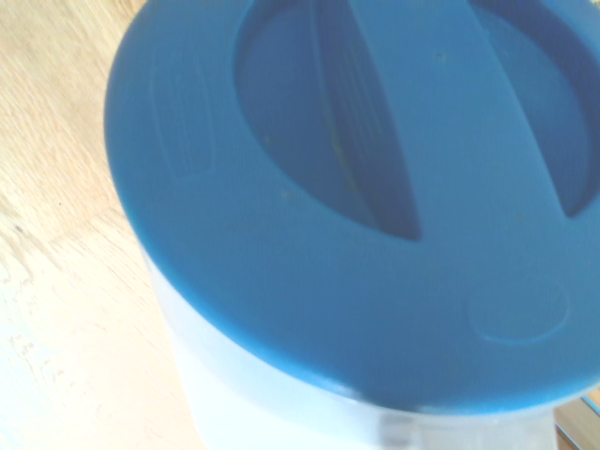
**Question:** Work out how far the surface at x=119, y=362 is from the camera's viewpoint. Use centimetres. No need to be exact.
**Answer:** Around 38 centimetres.

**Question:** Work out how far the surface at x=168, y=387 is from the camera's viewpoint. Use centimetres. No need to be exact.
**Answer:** Around 41 centimetres.

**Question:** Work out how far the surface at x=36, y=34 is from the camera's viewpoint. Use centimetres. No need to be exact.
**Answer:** Around 28 centimetres.

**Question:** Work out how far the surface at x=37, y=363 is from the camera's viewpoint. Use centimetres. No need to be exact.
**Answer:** Around 36 centimetres.

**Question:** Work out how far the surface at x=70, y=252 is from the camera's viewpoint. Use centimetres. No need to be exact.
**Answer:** Around 33 centimetres.

